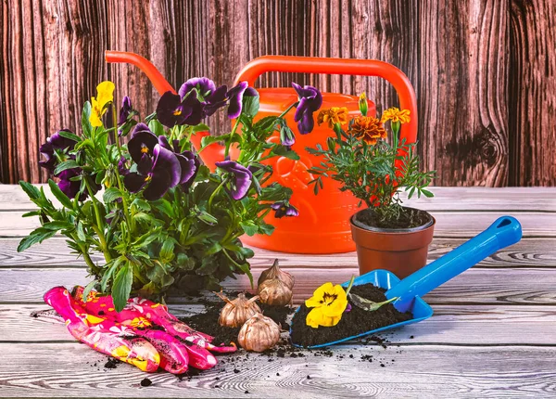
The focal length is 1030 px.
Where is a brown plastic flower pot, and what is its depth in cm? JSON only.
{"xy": [392, 247], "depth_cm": 126.4}
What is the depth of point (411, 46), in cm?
174.6
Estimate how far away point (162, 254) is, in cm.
118.9
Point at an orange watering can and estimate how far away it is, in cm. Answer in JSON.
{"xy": [295, 173], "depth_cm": 139.3}
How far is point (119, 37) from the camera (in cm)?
176.4
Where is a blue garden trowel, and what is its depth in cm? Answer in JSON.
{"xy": [436, 274], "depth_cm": 121.4}
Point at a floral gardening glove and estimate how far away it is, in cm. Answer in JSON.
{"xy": [147, 329], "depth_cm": 114.4}
